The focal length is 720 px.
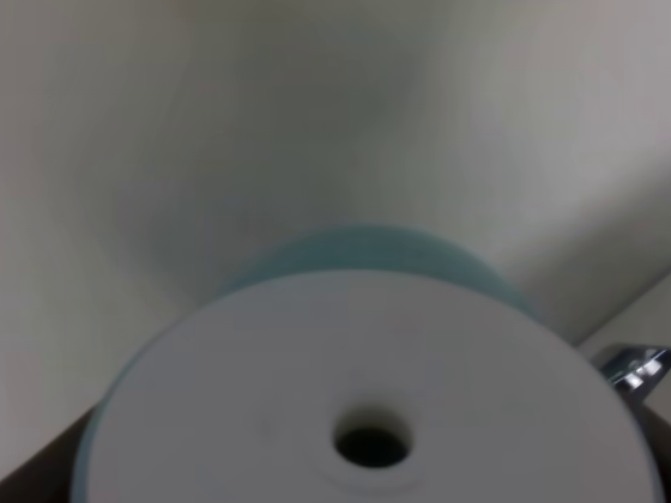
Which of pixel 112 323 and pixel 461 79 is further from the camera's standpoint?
pixel 112 323

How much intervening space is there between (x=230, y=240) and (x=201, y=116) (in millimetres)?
38

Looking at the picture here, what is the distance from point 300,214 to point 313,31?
53 mm

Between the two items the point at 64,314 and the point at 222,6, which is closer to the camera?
the point at 222,6

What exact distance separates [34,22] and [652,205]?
0.594ft

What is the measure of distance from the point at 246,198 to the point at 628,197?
0.111 metres

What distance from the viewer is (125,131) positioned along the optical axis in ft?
0.704

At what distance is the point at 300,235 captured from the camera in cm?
22.0

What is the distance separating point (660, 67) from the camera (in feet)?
0.627

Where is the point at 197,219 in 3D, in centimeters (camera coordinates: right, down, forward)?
(-4.2, -1.0, 22.2)

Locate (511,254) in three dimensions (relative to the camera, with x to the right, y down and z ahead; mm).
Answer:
(53, 1, 216)

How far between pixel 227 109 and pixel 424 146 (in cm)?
5.8

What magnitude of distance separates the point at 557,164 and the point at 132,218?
12.8 cm

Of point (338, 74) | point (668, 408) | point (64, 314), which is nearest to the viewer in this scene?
point (668, 408)

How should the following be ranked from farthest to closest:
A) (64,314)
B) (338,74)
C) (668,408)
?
(64,314) > (338,74) > (668,408)

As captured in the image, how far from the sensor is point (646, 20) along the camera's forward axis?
0.614 feet

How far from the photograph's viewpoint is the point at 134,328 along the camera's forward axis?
0.787 ft

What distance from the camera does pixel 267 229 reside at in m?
0.221

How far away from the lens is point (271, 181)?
0.215m

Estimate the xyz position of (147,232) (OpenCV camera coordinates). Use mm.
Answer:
(-58, -6, 226)

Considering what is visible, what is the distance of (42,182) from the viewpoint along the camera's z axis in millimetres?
223

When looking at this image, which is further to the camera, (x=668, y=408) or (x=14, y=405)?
(x=14, y=405)

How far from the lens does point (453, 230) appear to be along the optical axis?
8.46 inches
